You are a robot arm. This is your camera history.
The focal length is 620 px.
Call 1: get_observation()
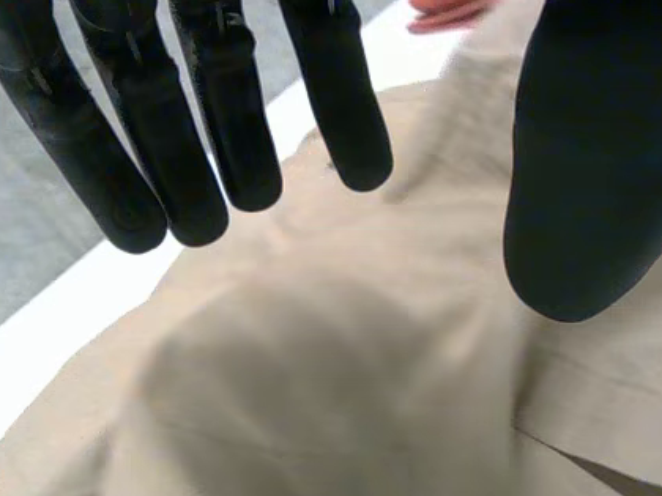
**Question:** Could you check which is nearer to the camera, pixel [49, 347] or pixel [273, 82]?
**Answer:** That's pixel [49, 347].

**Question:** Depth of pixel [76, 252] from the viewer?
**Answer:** 73.2 cm from the camera.

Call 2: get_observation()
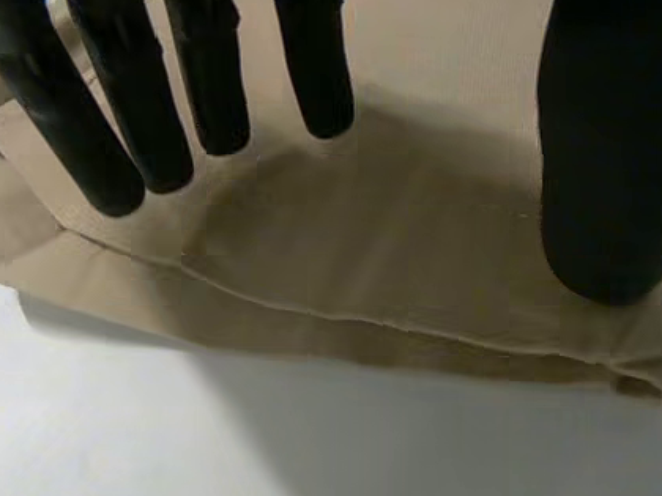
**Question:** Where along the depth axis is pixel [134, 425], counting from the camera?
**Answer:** 16.6 cm from the camera.

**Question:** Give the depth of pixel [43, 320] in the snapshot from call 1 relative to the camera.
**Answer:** 63.4 cm or so.

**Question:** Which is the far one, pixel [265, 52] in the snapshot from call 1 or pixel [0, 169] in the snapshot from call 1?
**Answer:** That would be pixel [265, 52] in the snapshot from call 1.

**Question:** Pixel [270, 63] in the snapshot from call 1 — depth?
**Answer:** Its depth is about 82.2 cm.

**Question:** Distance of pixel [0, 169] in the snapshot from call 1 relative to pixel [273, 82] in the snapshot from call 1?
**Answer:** roughly 35.4 cm

